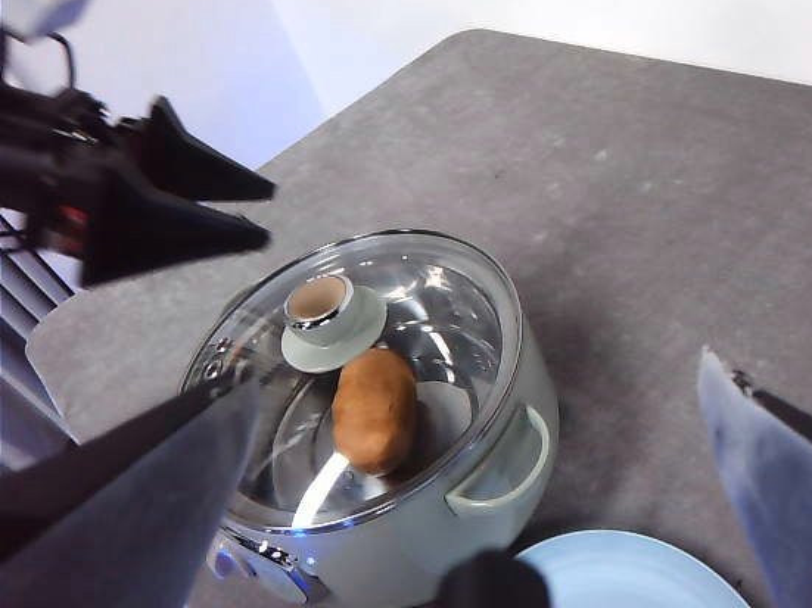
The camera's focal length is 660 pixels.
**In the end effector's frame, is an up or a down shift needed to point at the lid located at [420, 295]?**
down

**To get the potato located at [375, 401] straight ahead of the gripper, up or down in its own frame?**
down

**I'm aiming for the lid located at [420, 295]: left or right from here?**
left

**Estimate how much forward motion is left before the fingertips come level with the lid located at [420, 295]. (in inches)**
~14.3 in

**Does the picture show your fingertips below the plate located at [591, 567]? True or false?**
false

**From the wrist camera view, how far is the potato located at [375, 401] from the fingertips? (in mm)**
~337 mm

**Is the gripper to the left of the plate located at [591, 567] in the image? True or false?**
true

